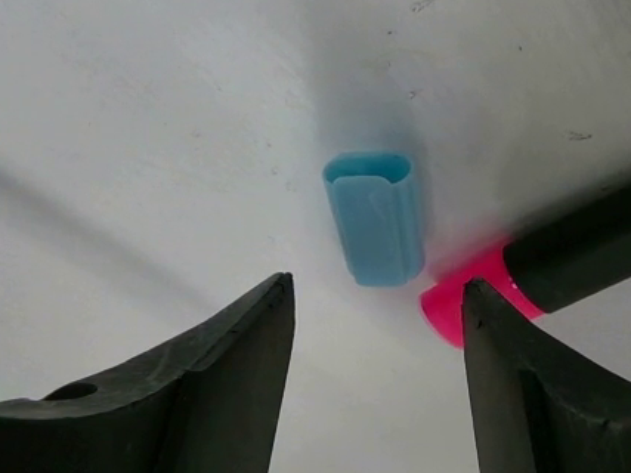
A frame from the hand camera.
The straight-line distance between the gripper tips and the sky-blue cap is 25 millimetres.
